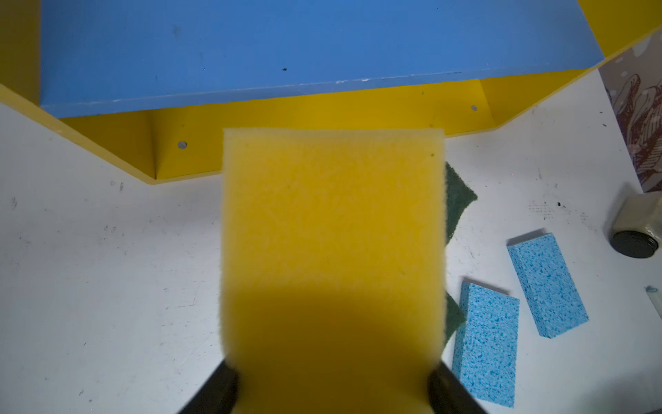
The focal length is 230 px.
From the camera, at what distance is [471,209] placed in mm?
346

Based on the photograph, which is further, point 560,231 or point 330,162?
point 560,231

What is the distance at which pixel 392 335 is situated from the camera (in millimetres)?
74

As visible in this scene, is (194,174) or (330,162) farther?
(194,174)

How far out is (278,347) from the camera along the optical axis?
73mm

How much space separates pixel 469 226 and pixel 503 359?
15.9cm

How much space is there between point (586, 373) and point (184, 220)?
56.7 cm

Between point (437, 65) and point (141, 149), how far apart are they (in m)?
0.30

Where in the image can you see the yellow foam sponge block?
(331, 222)

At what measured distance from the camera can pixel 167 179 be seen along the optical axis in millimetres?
268

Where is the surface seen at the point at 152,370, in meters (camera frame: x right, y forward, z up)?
(-0.180, 0.237, -0.160)

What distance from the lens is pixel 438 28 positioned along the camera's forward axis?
0.21 meters

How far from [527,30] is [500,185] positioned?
0.20m

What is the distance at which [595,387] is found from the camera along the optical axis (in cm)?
32.2

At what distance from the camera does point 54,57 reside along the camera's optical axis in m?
0.15

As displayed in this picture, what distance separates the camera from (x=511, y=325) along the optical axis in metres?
0.30

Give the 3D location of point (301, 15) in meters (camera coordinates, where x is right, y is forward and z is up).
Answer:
(-0.023, 0.189, 0.141)

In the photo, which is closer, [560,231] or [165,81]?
[165,81]
